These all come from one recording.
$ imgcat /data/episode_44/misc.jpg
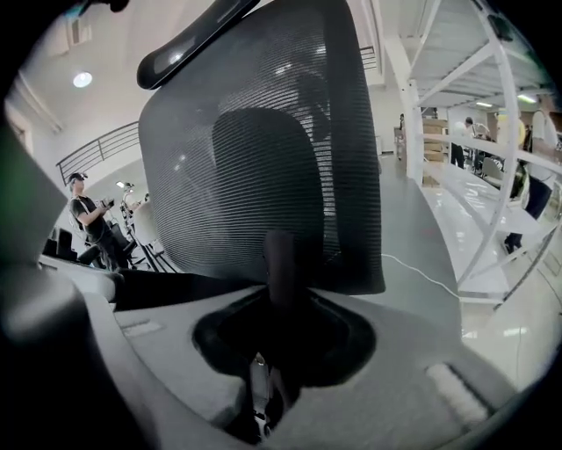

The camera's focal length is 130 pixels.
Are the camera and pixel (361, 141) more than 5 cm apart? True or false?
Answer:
True.
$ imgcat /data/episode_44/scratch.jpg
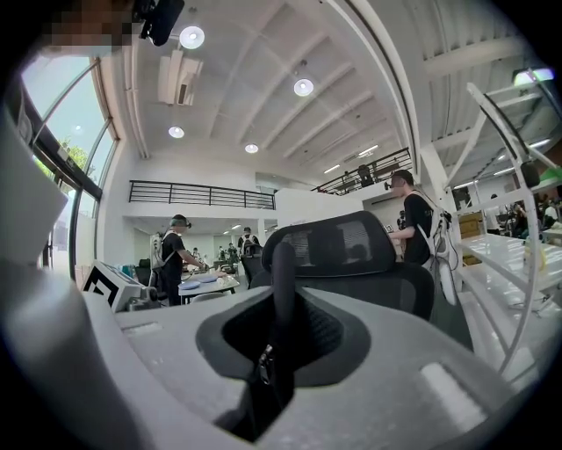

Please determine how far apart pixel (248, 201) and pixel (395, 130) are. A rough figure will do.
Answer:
736 cm.
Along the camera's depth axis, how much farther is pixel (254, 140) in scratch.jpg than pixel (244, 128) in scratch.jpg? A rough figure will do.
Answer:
90 cm.
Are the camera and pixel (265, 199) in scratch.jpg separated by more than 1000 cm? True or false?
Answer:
False.
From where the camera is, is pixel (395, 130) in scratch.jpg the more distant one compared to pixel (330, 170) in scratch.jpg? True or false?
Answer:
False.
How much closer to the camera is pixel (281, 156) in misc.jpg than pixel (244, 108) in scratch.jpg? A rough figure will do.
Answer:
392 cm.
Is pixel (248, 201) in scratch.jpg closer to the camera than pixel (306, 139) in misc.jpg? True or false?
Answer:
False.
